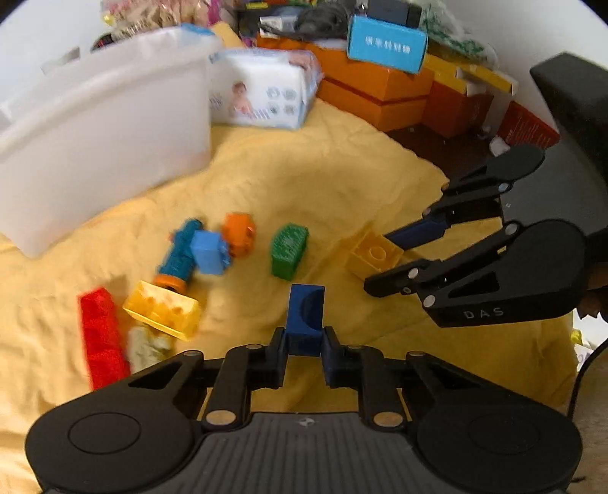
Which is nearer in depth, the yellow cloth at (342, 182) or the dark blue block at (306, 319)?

dark blue block

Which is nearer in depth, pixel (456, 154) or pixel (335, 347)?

pixel (335, 347)

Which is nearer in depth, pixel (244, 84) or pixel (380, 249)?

pixel (380, 249)

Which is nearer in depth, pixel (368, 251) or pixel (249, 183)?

pixel (368, 251)

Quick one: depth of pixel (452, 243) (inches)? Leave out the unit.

9.3

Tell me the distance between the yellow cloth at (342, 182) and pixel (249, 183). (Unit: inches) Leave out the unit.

3.6

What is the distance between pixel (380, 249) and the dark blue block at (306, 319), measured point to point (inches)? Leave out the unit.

3.6

